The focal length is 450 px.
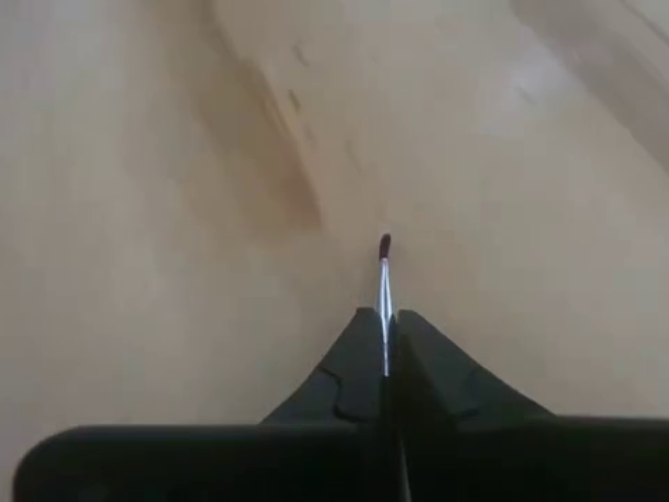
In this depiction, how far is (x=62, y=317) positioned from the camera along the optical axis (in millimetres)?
96

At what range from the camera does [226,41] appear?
0.138 meters

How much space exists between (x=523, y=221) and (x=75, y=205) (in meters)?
0.112

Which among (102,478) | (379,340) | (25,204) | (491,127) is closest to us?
(102,478)

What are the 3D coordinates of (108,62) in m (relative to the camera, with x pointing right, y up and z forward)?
(-0.065, 0.054, 0.130)

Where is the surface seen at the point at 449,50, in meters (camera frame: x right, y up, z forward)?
(0.037, 0.065, 0.146)

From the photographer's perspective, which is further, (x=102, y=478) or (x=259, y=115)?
(x=259, y=115)

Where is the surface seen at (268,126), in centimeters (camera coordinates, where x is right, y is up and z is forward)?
(-1.8, 3.4, 12.5)

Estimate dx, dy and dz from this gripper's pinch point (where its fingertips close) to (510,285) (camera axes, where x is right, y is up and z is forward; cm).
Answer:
(3.1, 1.1, 0.1)

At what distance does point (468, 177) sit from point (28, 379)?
113mm

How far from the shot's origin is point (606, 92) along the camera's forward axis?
0.474 feet

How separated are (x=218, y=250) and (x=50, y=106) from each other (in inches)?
2.50

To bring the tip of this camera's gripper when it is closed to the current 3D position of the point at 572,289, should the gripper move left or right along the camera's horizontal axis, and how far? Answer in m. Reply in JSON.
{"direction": "right", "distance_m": 0.047}

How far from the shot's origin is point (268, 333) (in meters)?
0.098

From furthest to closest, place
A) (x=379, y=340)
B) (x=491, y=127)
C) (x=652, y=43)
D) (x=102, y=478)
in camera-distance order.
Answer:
(x=652, y=43)
(x=491, y=127)
(x=379, y=340)
(x=102, y=478)

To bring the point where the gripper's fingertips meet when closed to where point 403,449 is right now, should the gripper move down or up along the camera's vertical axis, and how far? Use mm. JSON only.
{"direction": "down", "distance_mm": 19}

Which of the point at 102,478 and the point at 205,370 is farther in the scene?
the point at 205,370

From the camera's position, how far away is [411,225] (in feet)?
0.376

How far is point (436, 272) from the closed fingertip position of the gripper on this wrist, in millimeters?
19

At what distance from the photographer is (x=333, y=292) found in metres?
0.104

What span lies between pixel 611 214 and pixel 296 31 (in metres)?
0.108

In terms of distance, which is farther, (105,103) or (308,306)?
(105,103)

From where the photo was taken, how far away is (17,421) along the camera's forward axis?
0.086 m

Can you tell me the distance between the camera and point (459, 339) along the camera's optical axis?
0.102m

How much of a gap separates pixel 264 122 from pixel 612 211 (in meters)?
0.099

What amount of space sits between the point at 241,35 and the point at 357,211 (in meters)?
0.071

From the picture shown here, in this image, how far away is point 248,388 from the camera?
92 mm
